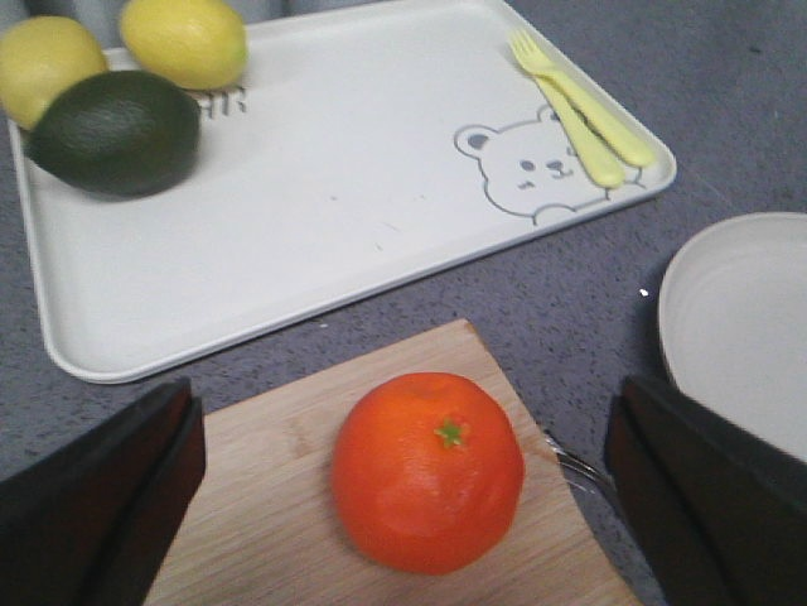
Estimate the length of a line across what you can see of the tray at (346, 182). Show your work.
True size: about 37.8 cm
Opposite edges: (32, 259), (576, 67)
Size in the image = sqrt((576 - 32)^2 + (259 - 67)^2) = 577 px
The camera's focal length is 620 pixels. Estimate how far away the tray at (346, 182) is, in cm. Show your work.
Depth = focal length * true size / size in the image = 620 * 37.8 / 577 = 40.6 cm
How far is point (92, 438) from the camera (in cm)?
8.1
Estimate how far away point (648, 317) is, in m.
0.34
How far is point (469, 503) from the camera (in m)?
0.21
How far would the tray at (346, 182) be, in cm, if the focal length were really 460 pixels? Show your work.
Depth = focal length * true size / size in the image = 460 * 37.8 / 577 = 30.1 cm
